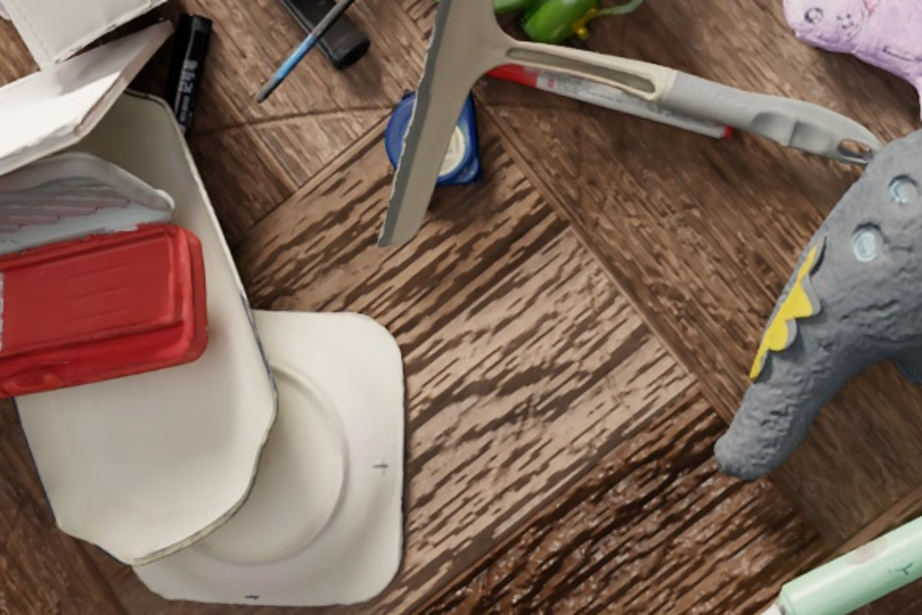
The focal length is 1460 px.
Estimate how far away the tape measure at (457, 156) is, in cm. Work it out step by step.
Opposite edges: (383, 138), (479, 138)
Real span across the view ~ 5.4 cm
Span in the image = 479 - 383 = 96 px
Distance from the camera = focal length * real span / span in the image = 1460 * 5.4 / 96 = 82.1 cm
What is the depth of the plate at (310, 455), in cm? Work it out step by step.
Opposite edges: (269, 310), (269, 606)
Real span across the view ~ 16.4 cm
Span in the image = 606 - 310 = 296 px
Distance from the camera = focal length * real span / span in the image = 1460 * 16.4 / 296 = 80.9 cm
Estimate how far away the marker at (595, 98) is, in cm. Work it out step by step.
Opposite edges: (497, 67), (730, 131)
Real span across the view ~ 13.4 cm
Span in the image = sqrt((730 - 497)**2 + (131 - 67)**2) = 242 px
Distance from the camera = focal length * real span / span in the image = 1460 * 13.4 / 242 = 80.8 cm
